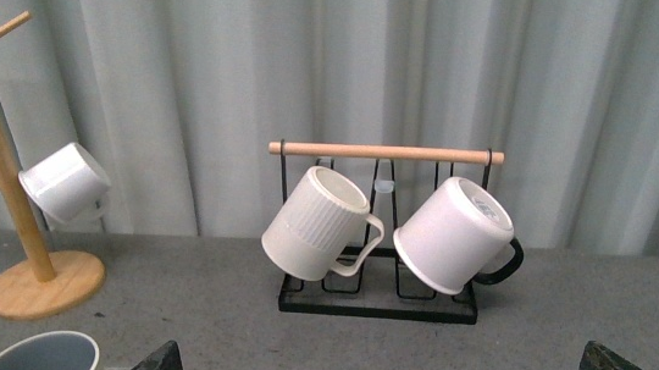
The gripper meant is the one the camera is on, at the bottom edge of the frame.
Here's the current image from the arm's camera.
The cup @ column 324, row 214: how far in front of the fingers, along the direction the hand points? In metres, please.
The cup @ column 324, row 214: 0.348 m.

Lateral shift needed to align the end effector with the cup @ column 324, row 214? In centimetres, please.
1.7 cm left.

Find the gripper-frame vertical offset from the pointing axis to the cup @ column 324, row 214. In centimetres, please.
It's 14.1 cm down in the gripper's frame.

